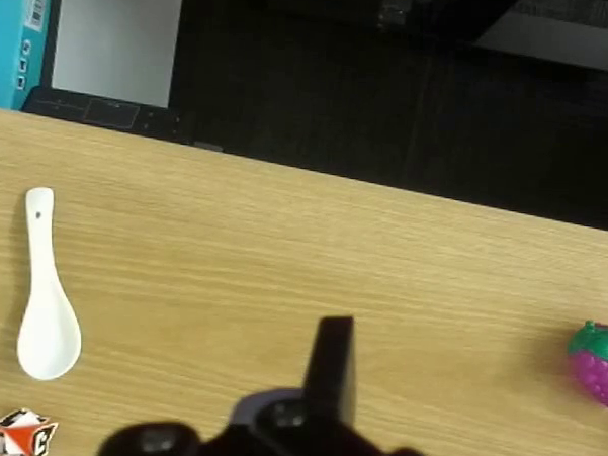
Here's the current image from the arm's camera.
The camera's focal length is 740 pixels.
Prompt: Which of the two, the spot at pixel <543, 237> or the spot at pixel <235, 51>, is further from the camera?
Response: spot at pixel <235, 51>

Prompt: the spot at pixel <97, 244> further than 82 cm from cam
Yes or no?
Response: no

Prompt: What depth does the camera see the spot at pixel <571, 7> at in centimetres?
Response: 128

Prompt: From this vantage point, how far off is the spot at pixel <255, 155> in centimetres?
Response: 134

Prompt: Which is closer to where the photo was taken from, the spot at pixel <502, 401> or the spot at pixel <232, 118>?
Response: spot at pixel <502, 401>

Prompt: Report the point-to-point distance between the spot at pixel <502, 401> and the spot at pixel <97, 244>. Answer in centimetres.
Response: 34

